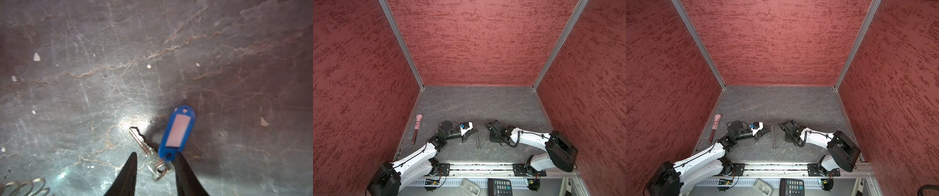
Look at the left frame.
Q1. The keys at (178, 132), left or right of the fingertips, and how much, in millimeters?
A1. right 19 mm

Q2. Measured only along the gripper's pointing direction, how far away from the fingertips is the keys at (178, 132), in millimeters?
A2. 7 mm

